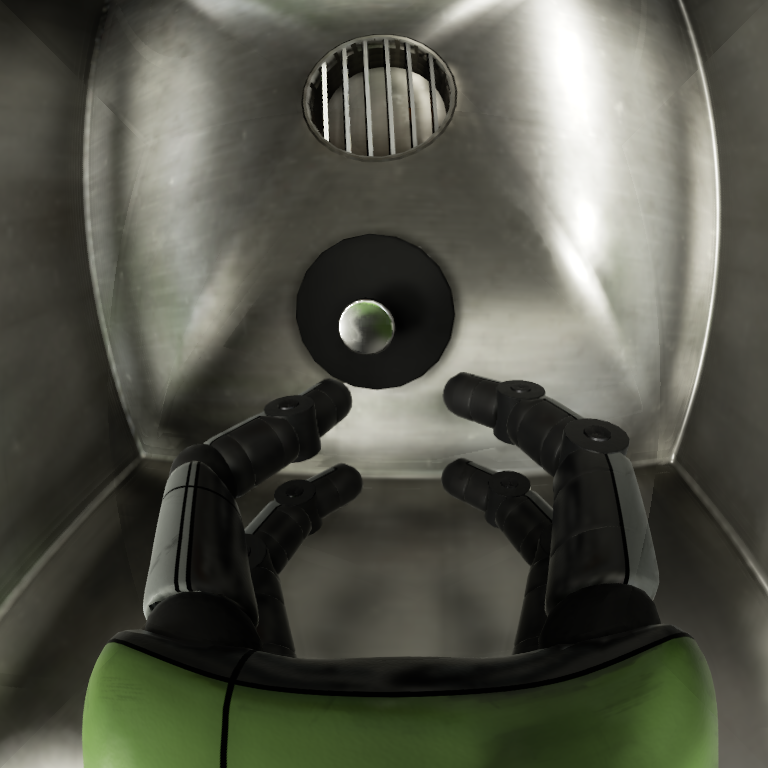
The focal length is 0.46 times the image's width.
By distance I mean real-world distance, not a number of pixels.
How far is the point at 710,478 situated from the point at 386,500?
234 mm

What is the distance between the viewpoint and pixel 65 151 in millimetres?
140

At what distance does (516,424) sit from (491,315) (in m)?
0.11

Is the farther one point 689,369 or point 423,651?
point 689,369

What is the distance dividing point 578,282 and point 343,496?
170 millimetres

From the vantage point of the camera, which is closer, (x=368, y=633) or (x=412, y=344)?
(x=368, y=633)

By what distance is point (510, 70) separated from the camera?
0.430ft

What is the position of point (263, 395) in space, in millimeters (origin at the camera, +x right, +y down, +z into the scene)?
(-80, 8, 225)

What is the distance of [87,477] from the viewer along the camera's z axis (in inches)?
7.66

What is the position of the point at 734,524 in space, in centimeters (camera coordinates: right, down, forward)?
(22.6, 9.1, 13.3)

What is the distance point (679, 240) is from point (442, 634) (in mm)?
260

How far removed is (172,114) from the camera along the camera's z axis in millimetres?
152

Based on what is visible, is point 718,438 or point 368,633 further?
point 718,438

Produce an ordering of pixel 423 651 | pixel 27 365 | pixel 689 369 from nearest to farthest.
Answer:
pixel 423 651 < pixel 27 365 < pixel 689 369

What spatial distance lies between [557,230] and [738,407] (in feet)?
0.55

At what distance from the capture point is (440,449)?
0.747ft

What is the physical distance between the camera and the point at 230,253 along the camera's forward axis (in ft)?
0.62

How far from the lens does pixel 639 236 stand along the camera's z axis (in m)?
0.16

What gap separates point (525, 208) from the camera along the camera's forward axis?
0.16 metres

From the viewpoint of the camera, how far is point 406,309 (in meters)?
0.19

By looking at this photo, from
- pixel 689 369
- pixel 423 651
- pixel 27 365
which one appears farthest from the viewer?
pixel 689 369

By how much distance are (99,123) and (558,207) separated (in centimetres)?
32.8

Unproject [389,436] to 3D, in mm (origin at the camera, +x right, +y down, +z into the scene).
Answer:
(4, 34, 227)
